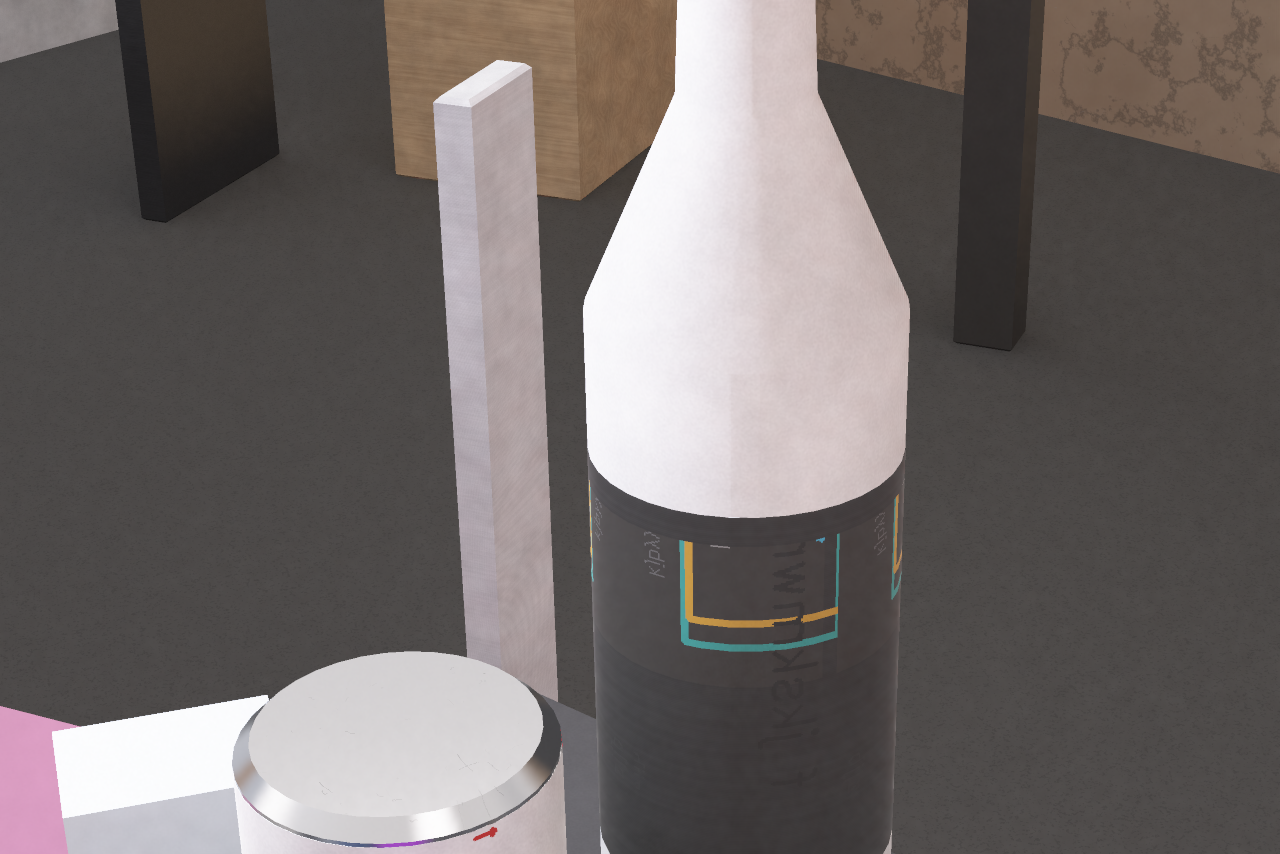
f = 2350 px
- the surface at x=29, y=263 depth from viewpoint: 3.33 metres
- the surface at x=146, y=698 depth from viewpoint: 2.31 metres
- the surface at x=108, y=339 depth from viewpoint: 3.09 metres
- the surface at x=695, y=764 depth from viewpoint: 0.56 metres
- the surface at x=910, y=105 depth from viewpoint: 3.87 metres
